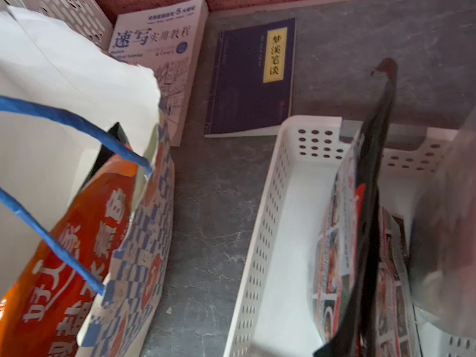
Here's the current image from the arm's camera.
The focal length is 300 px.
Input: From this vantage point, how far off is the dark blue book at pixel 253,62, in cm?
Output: about 46.8 centimeters
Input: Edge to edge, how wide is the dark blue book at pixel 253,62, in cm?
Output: about 13.1 centimeters
